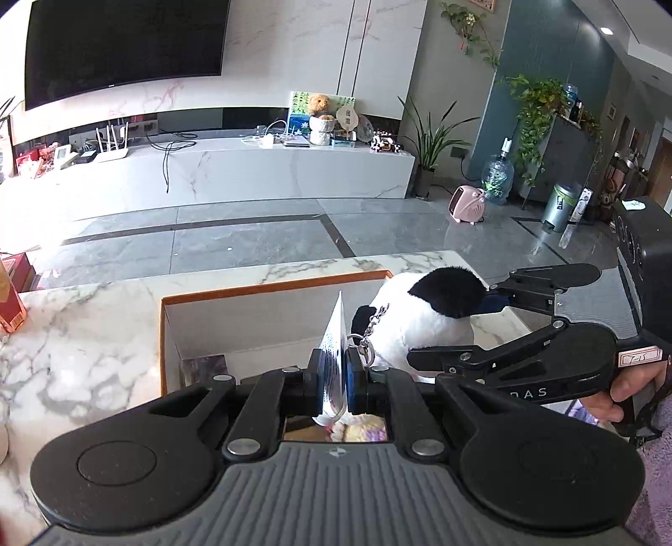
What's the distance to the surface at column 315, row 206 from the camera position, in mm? Looks like 1733 mm.
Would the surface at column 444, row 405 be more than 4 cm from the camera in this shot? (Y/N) Y
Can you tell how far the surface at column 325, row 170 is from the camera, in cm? 172.4 cm or so.
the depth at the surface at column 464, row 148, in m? Looks like 2.272 m.
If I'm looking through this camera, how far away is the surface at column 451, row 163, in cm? About 232.0 cm from the camera.
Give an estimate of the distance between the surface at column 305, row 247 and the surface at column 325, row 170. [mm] Best guess: 587 mm.
